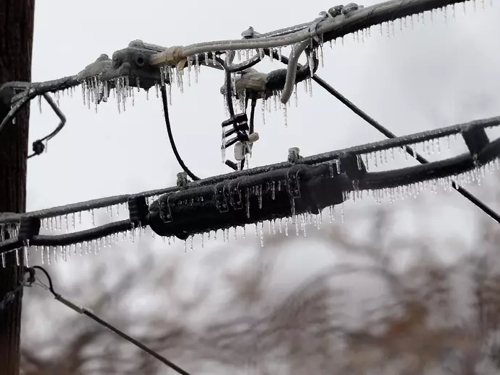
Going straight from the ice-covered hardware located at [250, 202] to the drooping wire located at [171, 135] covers 0.51m.
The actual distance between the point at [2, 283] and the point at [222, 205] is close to 0.78m.
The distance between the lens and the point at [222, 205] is 2.56m.
